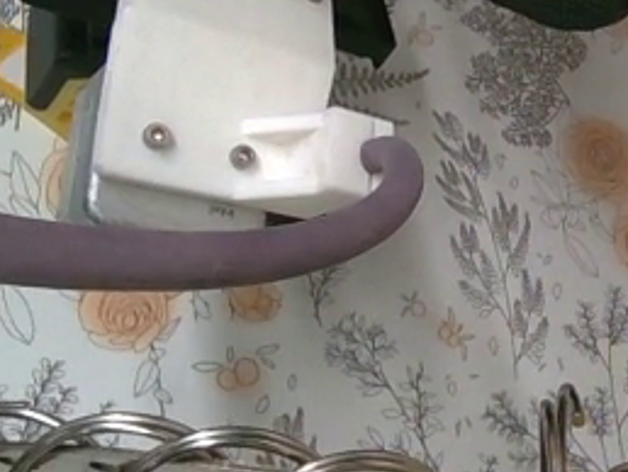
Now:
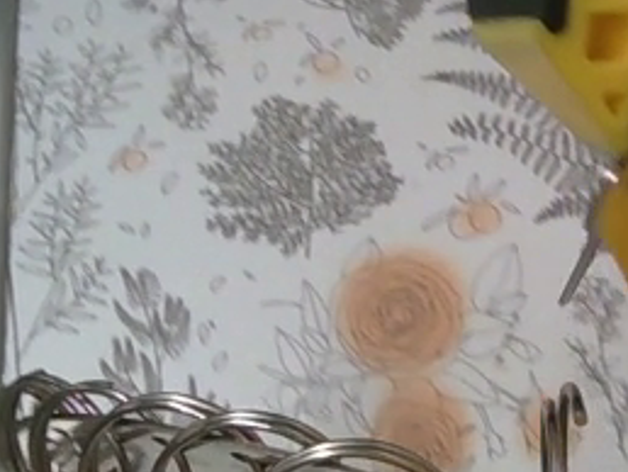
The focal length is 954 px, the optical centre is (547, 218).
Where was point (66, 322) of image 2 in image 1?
out of view
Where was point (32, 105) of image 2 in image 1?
out of view
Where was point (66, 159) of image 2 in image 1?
out of view
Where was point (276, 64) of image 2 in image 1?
out of view
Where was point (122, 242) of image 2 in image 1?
out of view
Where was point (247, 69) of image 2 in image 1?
out of view
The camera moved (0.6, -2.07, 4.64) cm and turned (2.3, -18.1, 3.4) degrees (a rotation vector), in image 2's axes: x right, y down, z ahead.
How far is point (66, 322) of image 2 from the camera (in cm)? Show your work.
Same point in image 1: out of view, so can't triangulate
Estimated depth ~ 27.8 cm
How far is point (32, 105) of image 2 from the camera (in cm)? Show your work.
Same point in image 1: out of view, so can't triangulate
Estimated depth ~ 31.0 cm
